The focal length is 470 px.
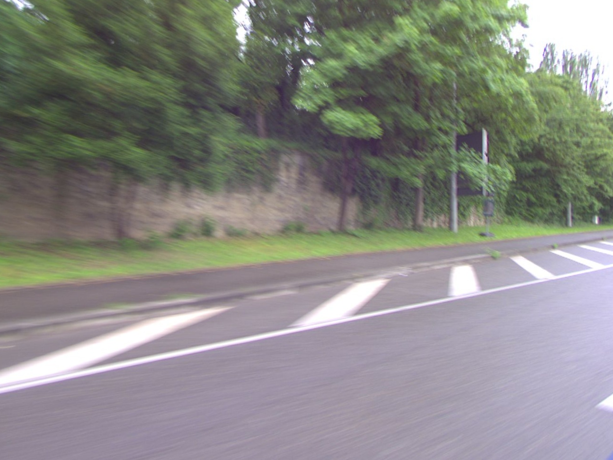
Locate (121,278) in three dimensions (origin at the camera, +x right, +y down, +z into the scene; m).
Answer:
(-3.48, 0.88, 8.62)

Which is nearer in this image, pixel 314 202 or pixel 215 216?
pixel 215 216

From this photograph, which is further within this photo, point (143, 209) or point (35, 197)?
point (143, 209)

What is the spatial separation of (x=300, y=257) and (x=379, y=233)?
843cm

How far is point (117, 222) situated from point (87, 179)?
169 centimetres

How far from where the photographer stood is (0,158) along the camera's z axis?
37.0 ft

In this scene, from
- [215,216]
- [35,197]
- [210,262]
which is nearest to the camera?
[210,262]

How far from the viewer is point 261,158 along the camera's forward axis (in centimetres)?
1793

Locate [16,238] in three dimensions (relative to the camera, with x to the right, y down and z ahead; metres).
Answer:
(-7.25, 0.22, 11.15)

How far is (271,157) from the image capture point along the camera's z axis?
1839cm

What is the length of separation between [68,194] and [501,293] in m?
11.0

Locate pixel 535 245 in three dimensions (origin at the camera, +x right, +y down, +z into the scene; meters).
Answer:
(9.01, 0.57, 19.69)

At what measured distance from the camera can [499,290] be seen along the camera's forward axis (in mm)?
9464

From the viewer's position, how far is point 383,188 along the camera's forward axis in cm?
2420

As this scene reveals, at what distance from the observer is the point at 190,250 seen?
1252 centimetres

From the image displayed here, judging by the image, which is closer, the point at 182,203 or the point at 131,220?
the point at 131,220

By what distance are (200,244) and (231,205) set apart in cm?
347

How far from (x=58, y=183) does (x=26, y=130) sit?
1589 millimetres

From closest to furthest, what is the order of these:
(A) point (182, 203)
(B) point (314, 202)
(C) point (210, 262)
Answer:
(C) point (210, 262) → (A) point (182, 203) → (B) point (314, 202)

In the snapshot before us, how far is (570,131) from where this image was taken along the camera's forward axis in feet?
127

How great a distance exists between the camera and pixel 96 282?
815cm

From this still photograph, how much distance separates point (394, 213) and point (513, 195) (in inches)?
670

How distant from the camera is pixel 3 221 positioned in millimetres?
11413
